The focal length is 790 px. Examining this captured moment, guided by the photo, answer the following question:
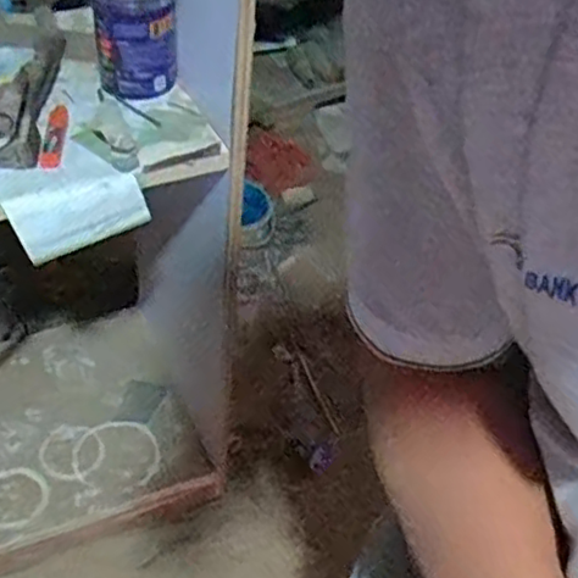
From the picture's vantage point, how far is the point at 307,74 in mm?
2633

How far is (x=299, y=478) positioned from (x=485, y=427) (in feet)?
3.887

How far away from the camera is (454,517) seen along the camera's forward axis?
419 mm

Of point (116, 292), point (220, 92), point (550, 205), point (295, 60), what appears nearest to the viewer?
point (550, 205)

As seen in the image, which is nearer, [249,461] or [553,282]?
[553,282]

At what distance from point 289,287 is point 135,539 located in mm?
788

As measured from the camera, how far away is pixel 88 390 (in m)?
1.621

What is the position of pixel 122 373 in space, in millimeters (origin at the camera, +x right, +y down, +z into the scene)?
(-349, 178, 1649)

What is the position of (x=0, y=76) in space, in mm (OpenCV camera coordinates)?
(-365, -269, 981)

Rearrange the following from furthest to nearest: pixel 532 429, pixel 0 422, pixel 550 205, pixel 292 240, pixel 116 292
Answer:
1. pixel 292 240
2. pixel 116 292
3. pixel 0 422
4. pixel 532 429
5. pixel 550 205

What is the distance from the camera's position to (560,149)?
0.272 m

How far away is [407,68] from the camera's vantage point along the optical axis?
0.299 m

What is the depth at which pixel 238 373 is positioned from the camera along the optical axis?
1.704 meters

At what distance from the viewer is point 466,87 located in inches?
11.33

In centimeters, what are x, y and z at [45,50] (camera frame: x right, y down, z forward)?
(-34.4, -33.7, 109.9)

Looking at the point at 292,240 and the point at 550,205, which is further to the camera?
the point at 292,240

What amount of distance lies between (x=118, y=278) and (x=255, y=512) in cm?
60.0

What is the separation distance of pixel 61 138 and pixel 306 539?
2.866ft

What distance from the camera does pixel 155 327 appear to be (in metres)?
1.743

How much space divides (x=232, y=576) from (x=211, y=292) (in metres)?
0.629

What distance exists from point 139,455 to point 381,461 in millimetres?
1154

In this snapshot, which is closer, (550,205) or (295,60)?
(550,205)

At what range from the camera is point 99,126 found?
39.88 inches
